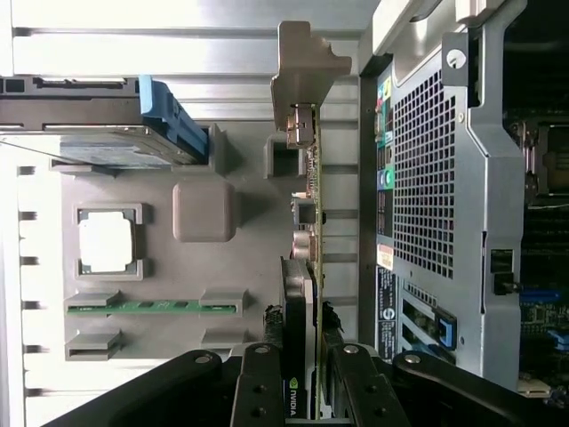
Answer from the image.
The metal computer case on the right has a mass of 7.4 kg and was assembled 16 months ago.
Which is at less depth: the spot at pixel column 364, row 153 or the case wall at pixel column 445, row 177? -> The case wall at pixel column 445, row 177
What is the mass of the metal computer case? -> The metal computer case has a mass of 7.4 kg.
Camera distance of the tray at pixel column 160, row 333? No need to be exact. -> 308 millimeters
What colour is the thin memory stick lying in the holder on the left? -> The memory stick is green.
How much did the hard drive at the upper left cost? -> The photo can't show what the hard drive cost.
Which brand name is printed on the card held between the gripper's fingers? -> NVIDIA
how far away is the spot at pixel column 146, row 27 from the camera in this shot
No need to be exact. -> 306 millimeters
